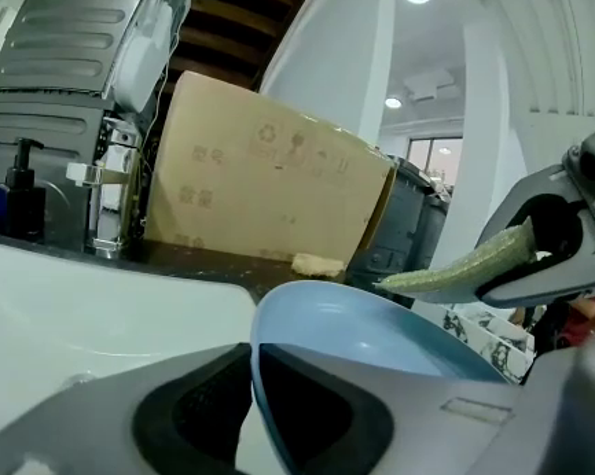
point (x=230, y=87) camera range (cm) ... 29.3
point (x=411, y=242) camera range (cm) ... 118.0
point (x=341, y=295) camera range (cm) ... 19.6
